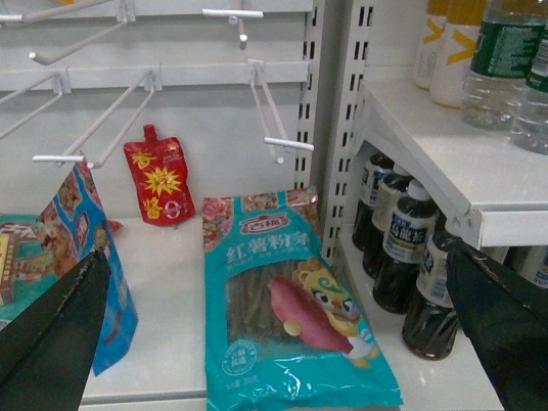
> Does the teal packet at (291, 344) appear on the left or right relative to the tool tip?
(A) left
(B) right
(B)
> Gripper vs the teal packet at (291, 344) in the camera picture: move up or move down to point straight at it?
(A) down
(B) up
(A)
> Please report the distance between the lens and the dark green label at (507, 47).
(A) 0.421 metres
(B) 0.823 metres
(A)
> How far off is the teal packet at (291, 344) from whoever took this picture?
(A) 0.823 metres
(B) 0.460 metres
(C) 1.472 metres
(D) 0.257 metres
(B)
